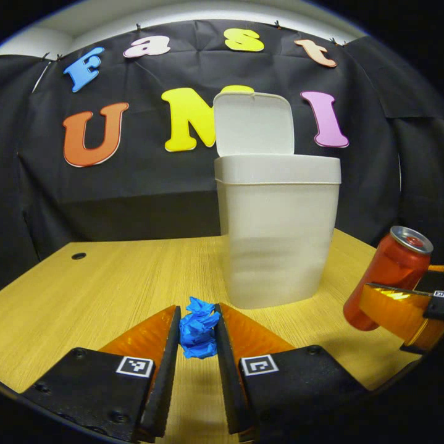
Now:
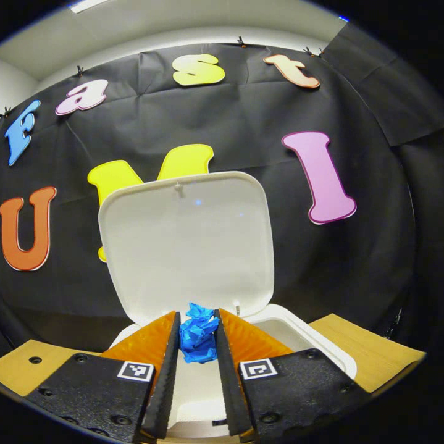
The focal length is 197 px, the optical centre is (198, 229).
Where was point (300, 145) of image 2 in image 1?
[313, 99]
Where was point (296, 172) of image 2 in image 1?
[308, 113]
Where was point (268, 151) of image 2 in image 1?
[290, 99]
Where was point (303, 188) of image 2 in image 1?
[312, 123]
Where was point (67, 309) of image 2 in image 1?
[129, 191]
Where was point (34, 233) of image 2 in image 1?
[104, 134]
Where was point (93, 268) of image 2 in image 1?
[161, 157]
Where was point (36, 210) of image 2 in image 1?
[107, 118]
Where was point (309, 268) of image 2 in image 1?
hidden
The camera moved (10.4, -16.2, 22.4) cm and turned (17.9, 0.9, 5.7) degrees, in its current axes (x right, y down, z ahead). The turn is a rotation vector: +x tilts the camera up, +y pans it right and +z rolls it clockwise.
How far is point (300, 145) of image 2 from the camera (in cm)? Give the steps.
Match in image 1: (313, 99)
Lens distortion: too large to triangulate
Depth by eye ≈ 45.3 cm
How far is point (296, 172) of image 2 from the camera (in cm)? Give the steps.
Match in image 1: (308, 113)
Lens distortion: too large to triangulate
Depth by eye ≈ 45.1 cm
